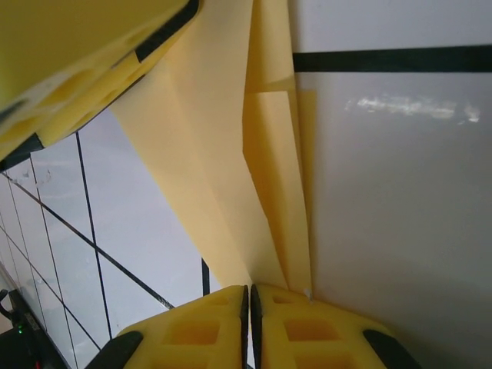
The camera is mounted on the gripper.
- the yellow paper at x=270, y=155 size along longest axis: 5.3 cm
- depth reading for the yellow paper at x=270, y=155: 7.7 cm
